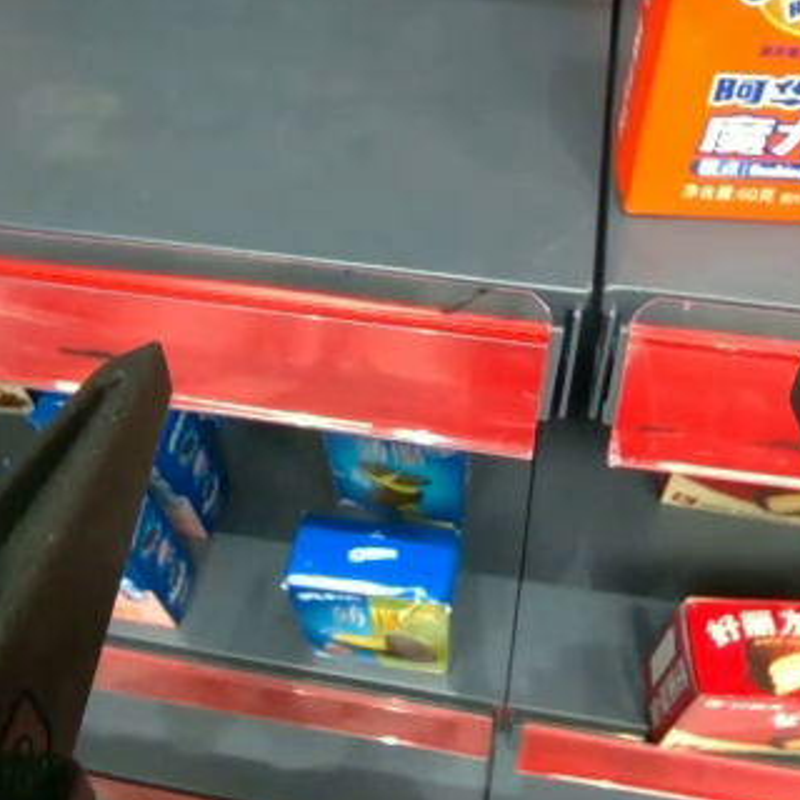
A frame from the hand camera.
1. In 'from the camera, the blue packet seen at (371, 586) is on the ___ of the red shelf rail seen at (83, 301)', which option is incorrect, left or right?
Left.
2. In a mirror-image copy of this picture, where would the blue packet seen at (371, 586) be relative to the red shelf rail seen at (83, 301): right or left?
Left.
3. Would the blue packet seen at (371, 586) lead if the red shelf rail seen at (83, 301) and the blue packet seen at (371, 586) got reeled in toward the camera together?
No.
